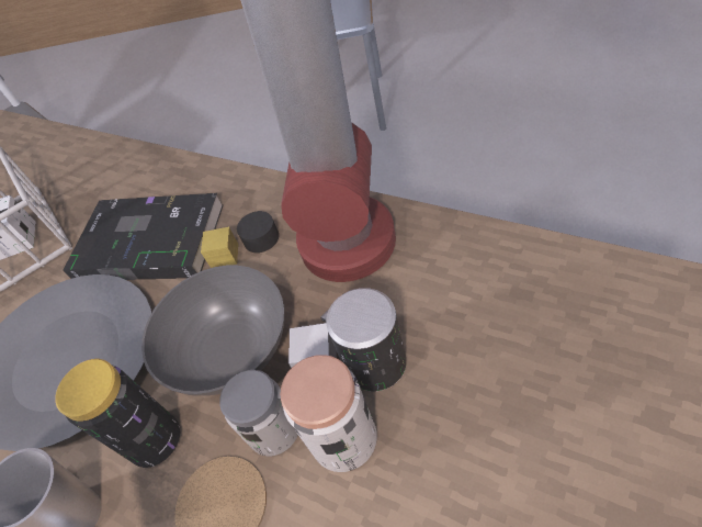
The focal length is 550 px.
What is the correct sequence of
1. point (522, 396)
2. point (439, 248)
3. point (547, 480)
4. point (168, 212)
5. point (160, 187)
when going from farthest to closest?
point (160, 187), point (168, 212), point (439, 248), point (522, 396), point (547, 480)

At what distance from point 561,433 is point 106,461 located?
0.513m

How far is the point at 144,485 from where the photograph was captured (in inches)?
24.39

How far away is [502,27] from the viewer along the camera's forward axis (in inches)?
101.03

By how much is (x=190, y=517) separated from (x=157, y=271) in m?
0.350

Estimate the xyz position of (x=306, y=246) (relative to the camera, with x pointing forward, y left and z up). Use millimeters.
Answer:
(746, 60, 23)

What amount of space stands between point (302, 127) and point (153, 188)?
1.537 ft

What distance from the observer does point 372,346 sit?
1.815 feet

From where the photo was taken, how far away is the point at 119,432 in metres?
0.553

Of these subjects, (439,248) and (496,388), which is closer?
(496,388)

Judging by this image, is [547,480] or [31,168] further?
[31,168]

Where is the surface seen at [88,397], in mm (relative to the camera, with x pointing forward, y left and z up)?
(524, 250, -128)

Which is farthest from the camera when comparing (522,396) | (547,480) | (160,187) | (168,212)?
(160,187)

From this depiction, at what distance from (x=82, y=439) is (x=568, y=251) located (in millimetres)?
648

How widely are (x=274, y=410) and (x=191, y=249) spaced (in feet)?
1.076

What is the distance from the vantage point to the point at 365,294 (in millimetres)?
586

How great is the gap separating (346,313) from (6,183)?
2.665 ft

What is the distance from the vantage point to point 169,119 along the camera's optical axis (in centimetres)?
262.9

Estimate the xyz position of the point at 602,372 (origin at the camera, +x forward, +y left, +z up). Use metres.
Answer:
(0.599, -0.274, -0.119)

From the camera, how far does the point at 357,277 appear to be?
73.0 cm

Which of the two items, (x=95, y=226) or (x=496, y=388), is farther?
(x=95, y=226)

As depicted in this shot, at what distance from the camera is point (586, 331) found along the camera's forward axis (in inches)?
24.90

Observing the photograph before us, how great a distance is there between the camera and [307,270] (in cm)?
76.5
